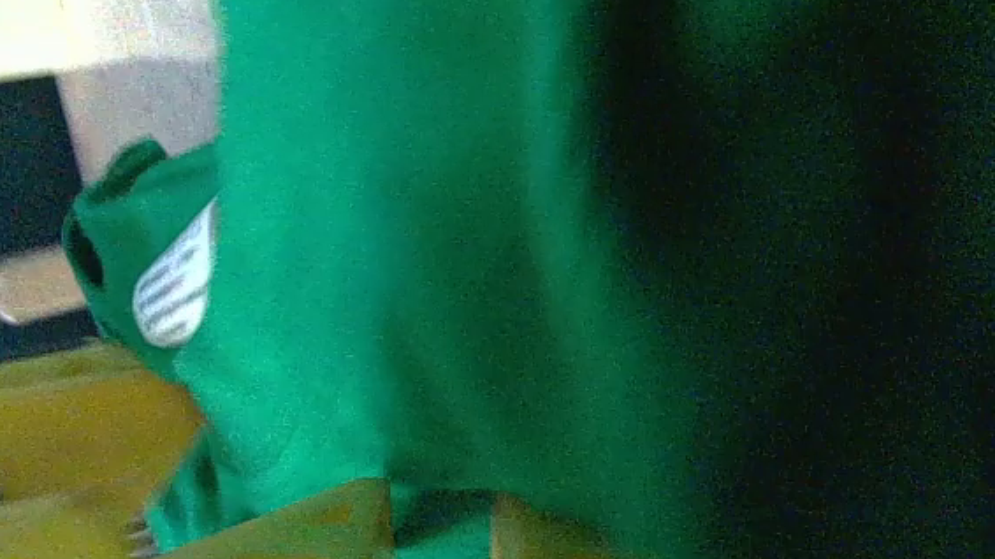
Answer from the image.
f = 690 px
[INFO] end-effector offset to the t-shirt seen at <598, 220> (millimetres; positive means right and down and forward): (13, -49, -13)
